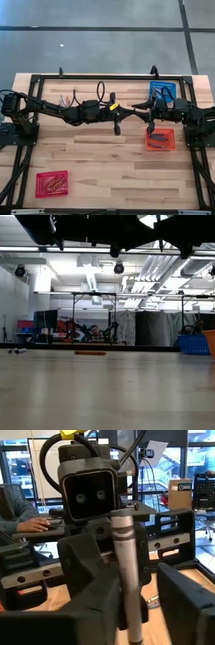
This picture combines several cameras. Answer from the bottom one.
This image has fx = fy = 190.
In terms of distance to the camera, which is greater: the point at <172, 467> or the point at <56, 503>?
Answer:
point at <172, 467>
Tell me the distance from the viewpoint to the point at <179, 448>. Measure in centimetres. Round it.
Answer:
336
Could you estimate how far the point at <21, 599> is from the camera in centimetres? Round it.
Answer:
17
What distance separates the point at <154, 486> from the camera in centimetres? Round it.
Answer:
338
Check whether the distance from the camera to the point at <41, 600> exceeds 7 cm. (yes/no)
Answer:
yes
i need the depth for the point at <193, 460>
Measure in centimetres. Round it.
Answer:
344
